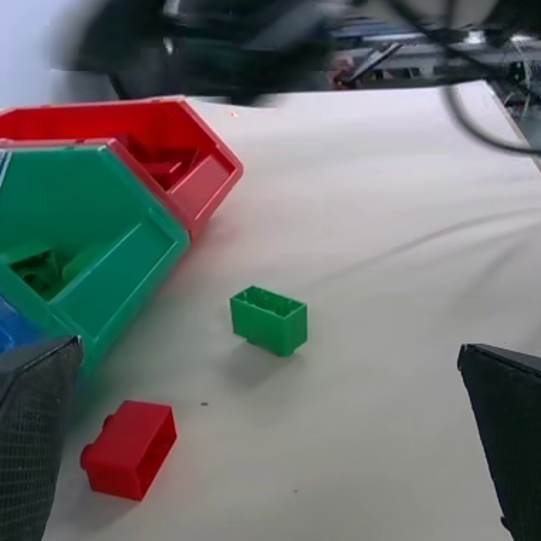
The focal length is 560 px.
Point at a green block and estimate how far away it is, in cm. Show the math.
Position in the image: (270, 320)
Endpoints: (232, 308), (307, 335)
Size in pixels = sqrt((307 - 232)^2 + (335 - 308)^2) = 80 px
Physical size ≈ 3.7 cm
Distance = focal length * physical size / size in pixels = 560 * 3.7 / 80 = 25.9 cm
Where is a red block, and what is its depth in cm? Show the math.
Position in the image: (122, 462)
Endpoints: (103, 492), (152, 404)
Size in pixels = sqrt((152 - 103)^2 + (492 - 404)^2) = 101 px
Physical size ≈ 3.5 cm
Distance = focal length * physical size / size in pixels = 560 * 3.5 / 101 = 19.4 cm
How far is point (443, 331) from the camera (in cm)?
25.6
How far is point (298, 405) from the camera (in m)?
0.224
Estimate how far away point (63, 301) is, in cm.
21.2
